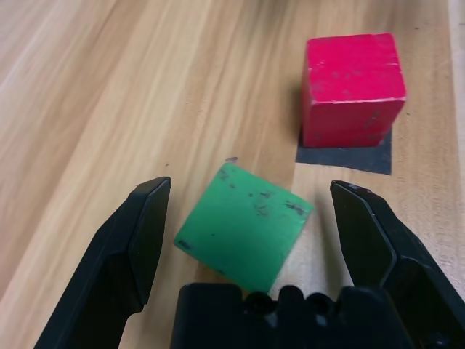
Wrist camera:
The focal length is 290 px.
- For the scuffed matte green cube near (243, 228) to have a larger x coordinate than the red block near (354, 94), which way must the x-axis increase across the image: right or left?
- left
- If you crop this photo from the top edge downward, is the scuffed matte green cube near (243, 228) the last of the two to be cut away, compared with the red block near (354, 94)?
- yes
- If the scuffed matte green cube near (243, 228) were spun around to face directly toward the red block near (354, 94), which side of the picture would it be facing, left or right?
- right
